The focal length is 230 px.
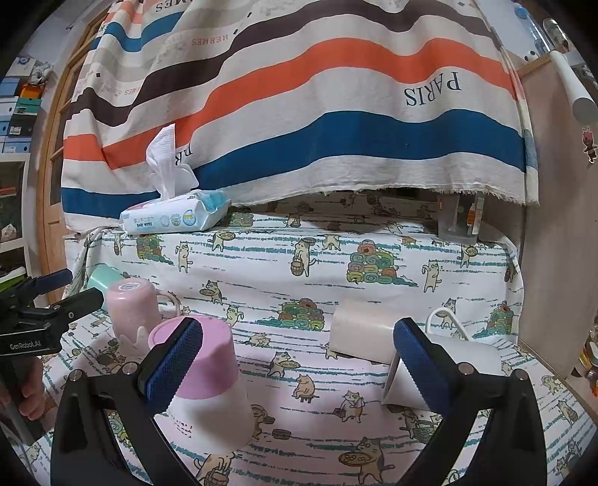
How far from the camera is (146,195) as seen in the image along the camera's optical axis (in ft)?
1.423

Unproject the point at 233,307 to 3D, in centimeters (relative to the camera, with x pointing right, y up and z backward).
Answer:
(-11.2, -9.5, -37.4)

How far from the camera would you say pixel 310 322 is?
0.362 meters

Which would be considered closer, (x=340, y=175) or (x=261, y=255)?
(x=340, y=175)

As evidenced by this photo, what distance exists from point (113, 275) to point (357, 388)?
48.2 centimetres

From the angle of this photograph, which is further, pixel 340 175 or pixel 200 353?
pixel 340 175

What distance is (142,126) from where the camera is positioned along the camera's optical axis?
0.342 metres

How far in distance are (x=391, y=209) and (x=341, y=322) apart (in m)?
0.293

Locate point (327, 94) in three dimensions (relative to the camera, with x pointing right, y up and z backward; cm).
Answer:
(4.1, 22.2, -26.5)

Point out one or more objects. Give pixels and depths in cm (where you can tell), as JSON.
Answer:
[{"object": "clear container", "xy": [460, 221]}, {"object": "wooden panel", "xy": [553, 262]}, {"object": "lilac cup", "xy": [209, 378], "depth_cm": 12.3}, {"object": "white mug", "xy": [478, 356], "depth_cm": 14.9}, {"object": "beige cup", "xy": [361, 335], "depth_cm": 26.2}]

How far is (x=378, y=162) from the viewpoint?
28.5cm

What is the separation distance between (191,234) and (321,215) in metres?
0.246

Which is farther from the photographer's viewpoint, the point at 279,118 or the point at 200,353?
the point at 279,118

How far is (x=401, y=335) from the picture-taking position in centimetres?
10.1

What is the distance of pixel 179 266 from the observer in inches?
13.82

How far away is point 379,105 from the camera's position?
10.49 inches

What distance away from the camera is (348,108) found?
0.854 feet

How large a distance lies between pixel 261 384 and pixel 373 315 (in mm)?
158
